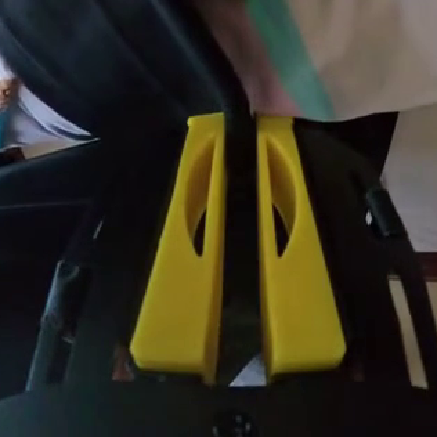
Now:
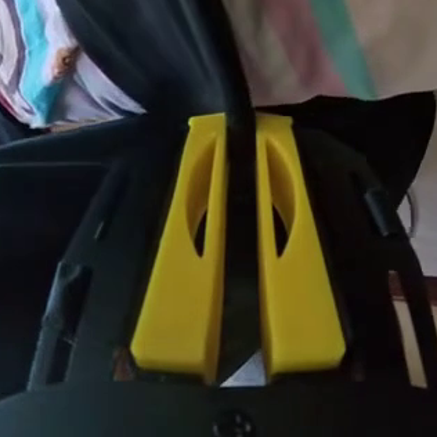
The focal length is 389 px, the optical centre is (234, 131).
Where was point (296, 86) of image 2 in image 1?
hidden
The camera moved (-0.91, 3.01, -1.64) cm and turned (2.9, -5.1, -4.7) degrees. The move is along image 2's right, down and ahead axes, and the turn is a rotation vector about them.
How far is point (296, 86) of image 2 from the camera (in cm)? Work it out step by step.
In image 1: hidden, so can't triangulate
Depth ≈ 23.8 cm
